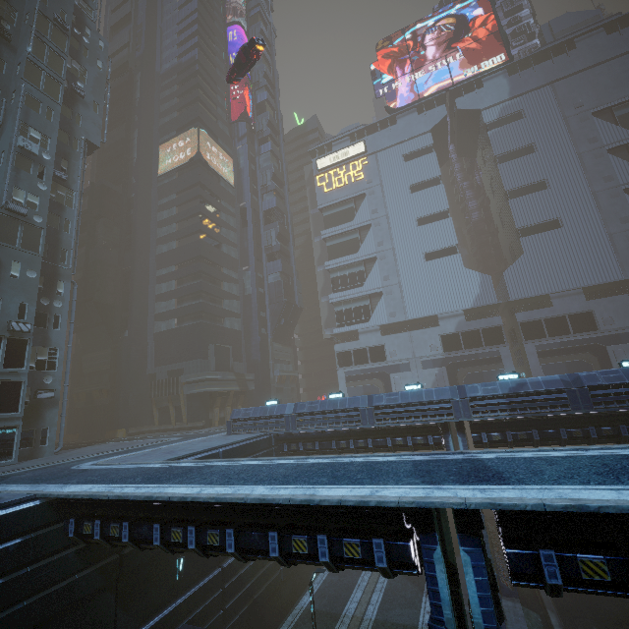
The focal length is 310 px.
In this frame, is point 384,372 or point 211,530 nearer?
point 211,530

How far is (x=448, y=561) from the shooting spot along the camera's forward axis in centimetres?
850

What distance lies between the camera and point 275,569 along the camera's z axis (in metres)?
21.3

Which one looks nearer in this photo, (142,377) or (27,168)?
(27,168)

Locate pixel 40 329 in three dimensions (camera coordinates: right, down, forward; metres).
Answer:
(-21.81, 1.21, 25.06)

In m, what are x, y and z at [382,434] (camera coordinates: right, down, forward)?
(4.67, 8.23, 21.50)

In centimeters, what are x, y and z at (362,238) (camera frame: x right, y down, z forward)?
(809, -1293, 5338)

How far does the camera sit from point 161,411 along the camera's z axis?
134 ft

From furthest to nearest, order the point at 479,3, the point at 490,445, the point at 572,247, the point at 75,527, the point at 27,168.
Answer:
the point at 479,3, the point at 572,247, the point at 27,168, the point at 490,445, the point at 75,527

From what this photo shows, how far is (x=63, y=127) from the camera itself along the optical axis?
30000mm

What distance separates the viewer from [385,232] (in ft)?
168

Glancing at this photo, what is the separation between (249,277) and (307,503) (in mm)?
46242

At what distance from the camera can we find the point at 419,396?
822 inches

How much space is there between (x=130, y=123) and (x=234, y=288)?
107ft

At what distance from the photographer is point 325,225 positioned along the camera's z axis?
56875mm

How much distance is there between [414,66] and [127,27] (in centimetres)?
5371

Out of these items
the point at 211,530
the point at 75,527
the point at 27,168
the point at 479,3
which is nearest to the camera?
the point at 211,530

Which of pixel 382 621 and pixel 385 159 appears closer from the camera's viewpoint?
pixel 382 621

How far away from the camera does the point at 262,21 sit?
2731 inches

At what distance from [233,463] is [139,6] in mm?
83713

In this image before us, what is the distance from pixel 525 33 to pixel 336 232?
66.6 meters

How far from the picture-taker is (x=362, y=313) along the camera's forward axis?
5091cm

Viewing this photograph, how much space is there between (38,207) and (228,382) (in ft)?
86.1
